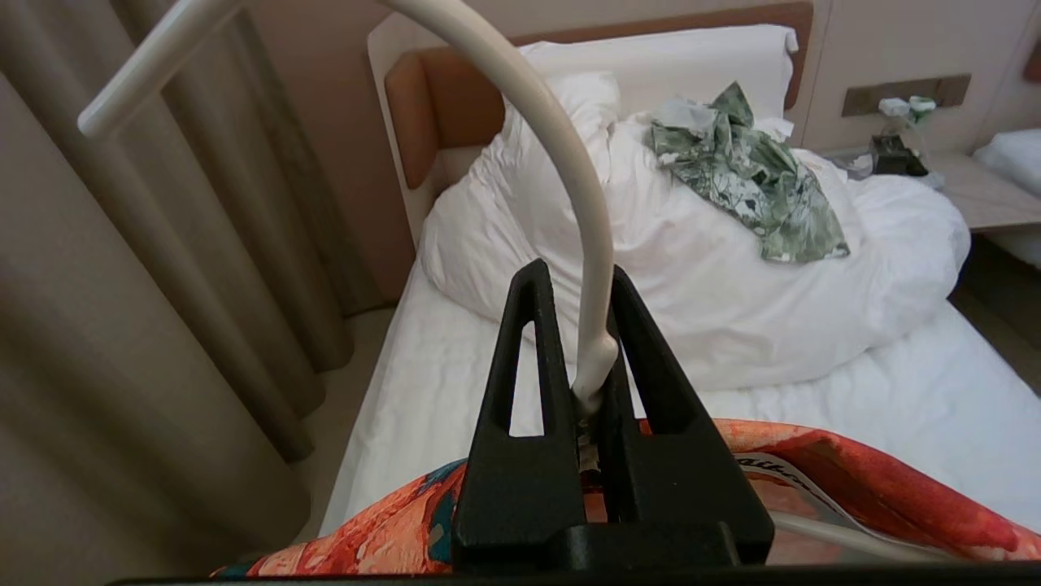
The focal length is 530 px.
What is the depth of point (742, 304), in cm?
92.8
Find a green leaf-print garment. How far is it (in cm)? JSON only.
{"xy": [720, 155], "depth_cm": 94.3}
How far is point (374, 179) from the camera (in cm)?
191.3
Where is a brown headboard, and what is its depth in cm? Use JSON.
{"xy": [442, 96], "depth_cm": 154.8}
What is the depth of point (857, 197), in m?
1.189
